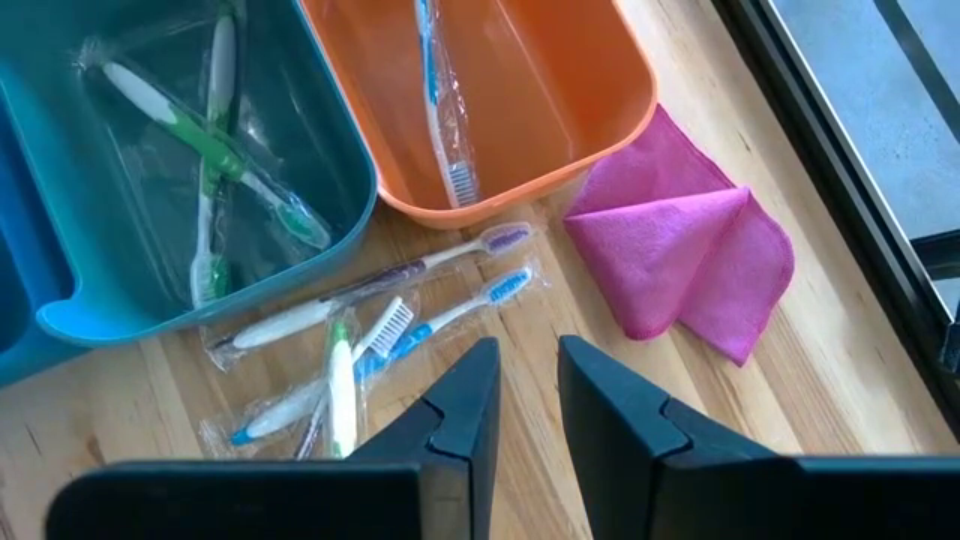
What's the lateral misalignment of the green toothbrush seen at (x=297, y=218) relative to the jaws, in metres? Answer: left 0.105 metres
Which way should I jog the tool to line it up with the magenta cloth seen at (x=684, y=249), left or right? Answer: right
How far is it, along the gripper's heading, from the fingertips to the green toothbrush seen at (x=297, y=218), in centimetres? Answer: roughly 13.5 centimetres
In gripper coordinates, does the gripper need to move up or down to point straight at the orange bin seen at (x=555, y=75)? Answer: up
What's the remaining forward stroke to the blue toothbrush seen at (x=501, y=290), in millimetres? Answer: roughly 158 millimetres
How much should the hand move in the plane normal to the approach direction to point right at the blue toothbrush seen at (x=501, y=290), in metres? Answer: left 0.004 metres; down 0.052 metres
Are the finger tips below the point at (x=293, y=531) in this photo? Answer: no
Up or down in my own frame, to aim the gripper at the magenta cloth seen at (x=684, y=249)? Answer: down
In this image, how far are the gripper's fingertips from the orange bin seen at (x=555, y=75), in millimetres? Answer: roughly 238 millimetres
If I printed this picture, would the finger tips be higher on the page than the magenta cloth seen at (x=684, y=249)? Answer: no
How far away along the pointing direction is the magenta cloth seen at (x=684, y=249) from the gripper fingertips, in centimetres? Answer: roughly 17.7 centimetres
